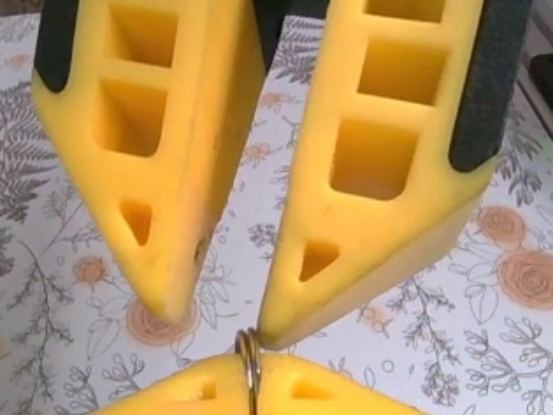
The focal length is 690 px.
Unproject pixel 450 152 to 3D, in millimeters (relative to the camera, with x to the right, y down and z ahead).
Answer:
(22, -7, 90)

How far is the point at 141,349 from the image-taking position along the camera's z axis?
14.31 inches

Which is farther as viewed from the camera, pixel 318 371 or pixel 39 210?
pixel 39 210

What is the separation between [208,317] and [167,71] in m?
0.291

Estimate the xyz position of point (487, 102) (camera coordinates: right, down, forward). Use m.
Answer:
(0.027, -0.014, 0.089)

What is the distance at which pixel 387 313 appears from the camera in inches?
14.63

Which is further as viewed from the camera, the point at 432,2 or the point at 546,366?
the point at 546,366

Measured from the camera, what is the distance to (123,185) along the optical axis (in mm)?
96

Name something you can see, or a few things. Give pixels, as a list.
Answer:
- keyring (250,371)

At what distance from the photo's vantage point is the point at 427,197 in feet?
0.297

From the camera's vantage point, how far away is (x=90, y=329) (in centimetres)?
37.2

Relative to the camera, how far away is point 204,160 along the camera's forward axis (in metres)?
0.105

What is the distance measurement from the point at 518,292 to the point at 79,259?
0.813ft

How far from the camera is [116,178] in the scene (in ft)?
0.317

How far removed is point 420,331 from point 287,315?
0.930 ft

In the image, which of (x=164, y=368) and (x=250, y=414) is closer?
(x=250, y=414)

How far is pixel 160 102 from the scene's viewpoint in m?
0.099

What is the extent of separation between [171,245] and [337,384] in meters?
0.030
